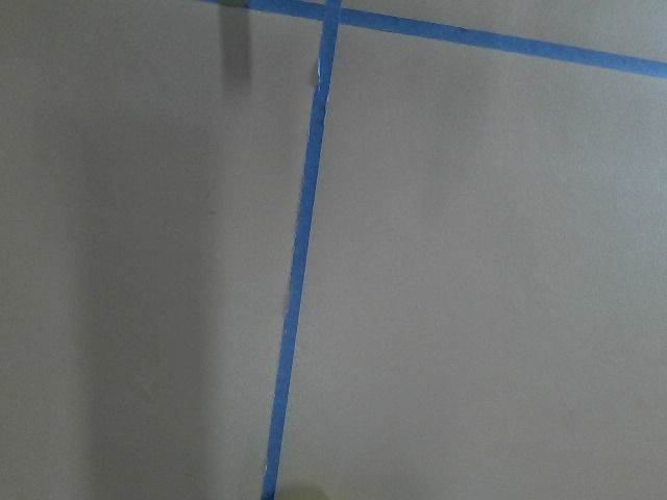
Taking the surface at [475, 25] as the reference, the surface at [611, 454] is farther away by 2.1 inches.
Between the surface at [87, 451] and the surface at [226, 67], the distance is 11.2 inches.
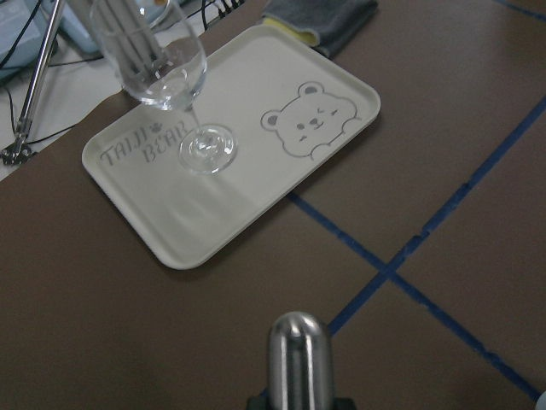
Taking the surface at [89, 384] as the reference, the surface at [346, 27] is farther away by 5.7 inches.
Between the surface at [479, 48] and the surface at [142, 232], the distance is 17.8 inches.
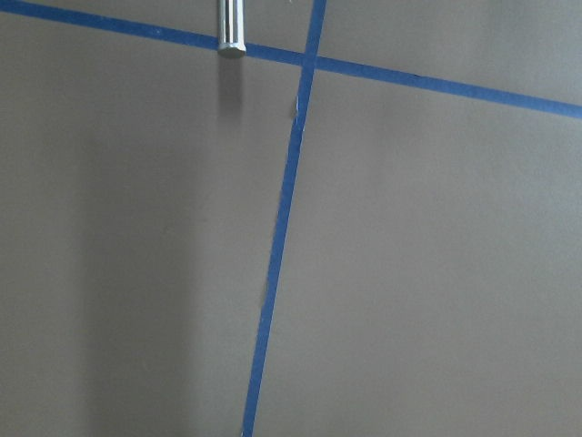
Between the surface at [99, 243] and the surface at [33, 411], the distance is 6.1 inches.
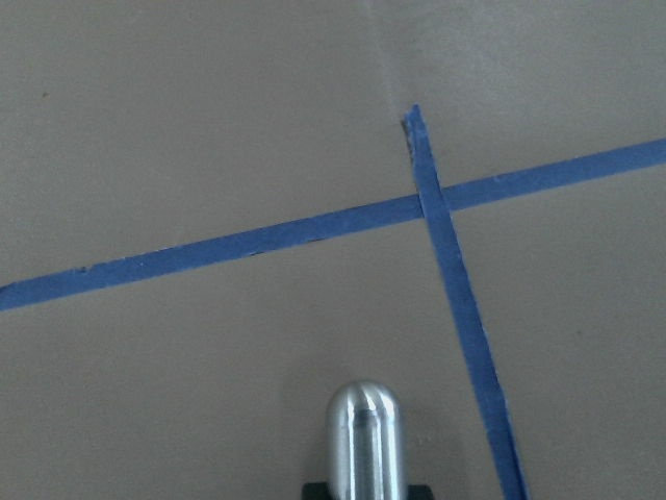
Between the surface at [262, 459] and the surface at [485, 24], the distance is 7.7 inches.
